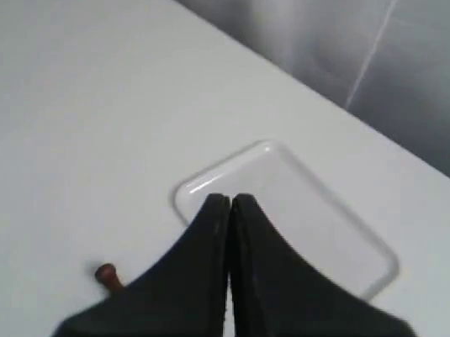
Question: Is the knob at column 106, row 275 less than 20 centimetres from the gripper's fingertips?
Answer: No.

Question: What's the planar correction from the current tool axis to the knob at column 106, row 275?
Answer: Left by 13.1 centimetres / down by 24.4 centimetres.

